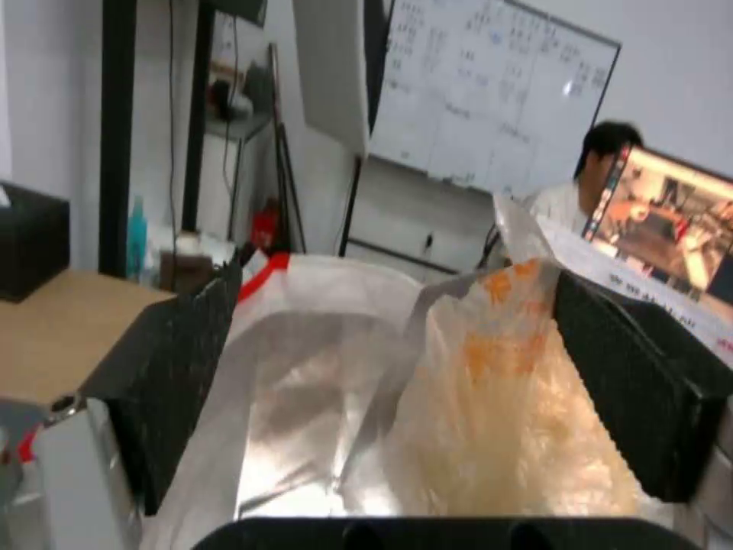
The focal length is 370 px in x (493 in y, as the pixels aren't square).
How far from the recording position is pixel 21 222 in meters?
0.548

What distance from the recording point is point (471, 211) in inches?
120.32

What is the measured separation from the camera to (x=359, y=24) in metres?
1.385

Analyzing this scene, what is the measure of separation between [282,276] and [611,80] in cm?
320.9

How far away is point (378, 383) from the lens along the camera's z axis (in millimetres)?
304

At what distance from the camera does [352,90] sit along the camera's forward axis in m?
1.532

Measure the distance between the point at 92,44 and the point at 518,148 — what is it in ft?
8.707

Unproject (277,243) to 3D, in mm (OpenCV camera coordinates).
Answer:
(-678, -177, 2796)

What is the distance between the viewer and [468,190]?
9.227 ft

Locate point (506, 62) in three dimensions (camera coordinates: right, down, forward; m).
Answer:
(0.965, -1.103, 2.553)

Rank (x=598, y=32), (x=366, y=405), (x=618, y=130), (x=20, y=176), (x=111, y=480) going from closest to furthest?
(x=111, y=480)
(x=366, y=405)
(x=20, y=176)
(x=618, y=130)
(x=598, y=32)

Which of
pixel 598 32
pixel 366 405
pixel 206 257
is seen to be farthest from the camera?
pixel 598 32

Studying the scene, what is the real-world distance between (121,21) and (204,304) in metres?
0.798

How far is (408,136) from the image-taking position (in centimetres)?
265.6

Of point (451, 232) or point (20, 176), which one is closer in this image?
point (20, 176)

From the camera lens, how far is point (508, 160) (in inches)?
109.56

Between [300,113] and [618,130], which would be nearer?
[618,130]

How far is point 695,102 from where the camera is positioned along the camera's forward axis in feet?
8.972

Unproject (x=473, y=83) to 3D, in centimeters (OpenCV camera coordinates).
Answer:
(73.9, -100.2, 258.3)

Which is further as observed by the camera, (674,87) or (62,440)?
(674,87)

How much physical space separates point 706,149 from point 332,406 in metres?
3.769

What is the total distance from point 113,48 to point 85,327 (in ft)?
1.331

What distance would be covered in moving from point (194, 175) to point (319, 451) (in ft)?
4.011
